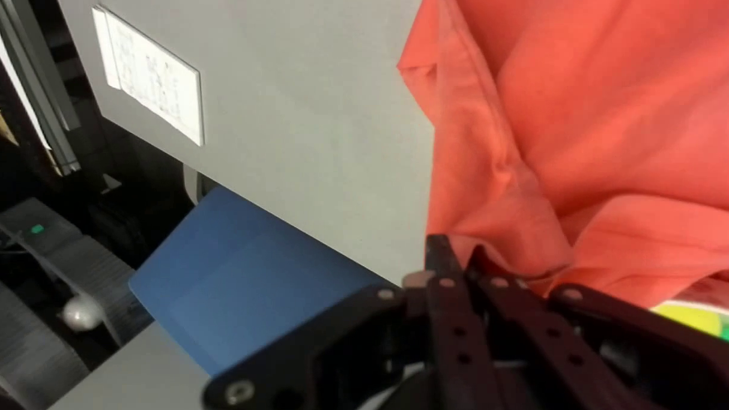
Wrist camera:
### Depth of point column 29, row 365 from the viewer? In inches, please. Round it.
66 inches.

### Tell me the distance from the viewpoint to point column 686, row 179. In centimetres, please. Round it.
26 centimetres.

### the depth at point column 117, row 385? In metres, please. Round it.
1.42 metres.

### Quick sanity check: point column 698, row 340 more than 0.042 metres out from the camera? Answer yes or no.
Yes.

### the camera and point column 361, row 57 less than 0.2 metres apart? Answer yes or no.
No.

